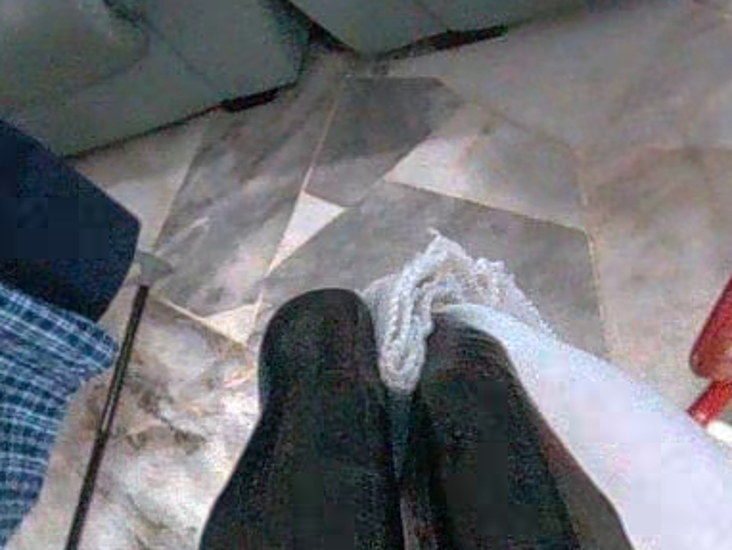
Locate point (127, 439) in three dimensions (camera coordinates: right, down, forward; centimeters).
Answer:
(-35.0, 24.2, 111.4)

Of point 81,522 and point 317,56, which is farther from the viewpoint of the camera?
point 317,56

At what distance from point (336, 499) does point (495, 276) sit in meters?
0.05

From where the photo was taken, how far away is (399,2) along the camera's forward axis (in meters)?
1.04

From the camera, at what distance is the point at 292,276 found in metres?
1.08

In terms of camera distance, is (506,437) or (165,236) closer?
(506,437)

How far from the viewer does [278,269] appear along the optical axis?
110.7 cm

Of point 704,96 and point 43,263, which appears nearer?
point 43,263

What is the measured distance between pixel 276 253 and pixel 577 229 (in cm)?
43.7

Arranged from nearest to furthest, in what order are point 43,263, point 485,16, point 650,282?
point 43,263, point 650,282, point 485,16

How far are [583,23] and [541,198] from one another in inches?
10.17

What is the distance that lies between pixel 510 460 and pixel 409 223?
95.9 cm

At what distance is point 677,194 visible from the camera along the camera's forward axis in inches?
33.63

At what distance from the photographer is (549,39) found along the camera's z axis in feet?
3.40

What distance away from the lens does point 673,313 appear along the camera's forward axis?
79.8cm

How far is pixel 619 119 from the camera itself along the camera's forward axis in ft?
3.05

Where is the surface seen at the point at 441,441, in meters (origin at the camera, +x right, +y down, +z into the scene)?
(0.007, 0.015, 0.070)

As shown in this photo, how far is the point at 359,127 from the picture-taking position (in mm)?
1149

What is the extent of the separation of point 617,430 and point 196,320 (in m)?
1.09

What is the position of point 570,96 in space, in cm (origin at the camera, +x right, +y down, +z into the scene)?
(25.3, -22.2, 97.8)

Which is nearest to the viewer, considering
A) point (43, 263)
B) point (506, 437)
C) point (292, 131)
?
point (506, 437)

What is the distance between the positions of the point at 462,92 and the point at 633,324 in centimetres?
42.3

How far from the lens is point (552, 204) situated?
922 mm
